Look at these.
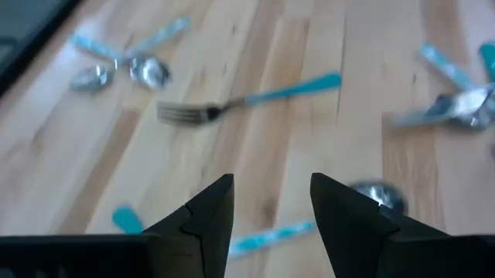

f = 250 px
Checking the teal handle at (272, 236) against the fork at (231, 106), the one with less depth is the teal handle.
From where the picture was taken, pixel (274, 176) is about two hundred thirty-seven millimetres away.
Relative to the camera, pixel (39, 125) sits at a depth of three hundred twelve millimetres.
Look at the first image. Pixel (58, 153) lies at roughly two hundred eighty-seven millimetres from the camera.
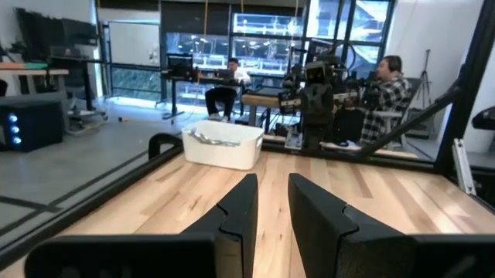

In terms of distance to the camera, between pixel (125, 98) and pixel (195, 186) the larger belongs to pixel (125, 98).
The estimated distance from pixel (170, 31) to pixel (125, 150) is two thousand eight hundred thirty-four millimetres.
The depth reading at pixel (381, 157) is seven hundred fifty-seven millimetres.
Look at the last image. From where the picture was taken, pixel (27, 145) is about two thousand six hundred eighty-seven millimetres away.
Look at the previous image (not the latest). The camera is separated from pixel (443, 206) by two hundred four millimetres.
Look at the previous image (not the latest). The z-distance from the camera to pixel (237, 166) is two hundred forty-eight millimetres.
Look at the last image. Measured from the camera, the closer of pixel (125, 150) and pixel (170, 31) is pixel (125, 150).
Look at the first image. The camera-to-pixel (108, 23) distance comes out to three hundred ninety-nine millimetres.
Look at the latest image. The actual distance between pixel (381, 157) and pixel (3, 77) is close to three thousand eight hundred fourteen millimetres.
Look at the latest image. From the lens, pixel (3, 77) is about two thousand seven hundred sixty-seven millimetres away.
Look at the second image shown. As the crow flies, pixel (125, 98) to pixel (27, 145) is two thousand five hundred forty millimetres.
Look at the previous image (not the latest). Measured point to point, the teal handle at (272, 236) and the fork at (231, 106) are one hundred forty-seven millimetres apart.
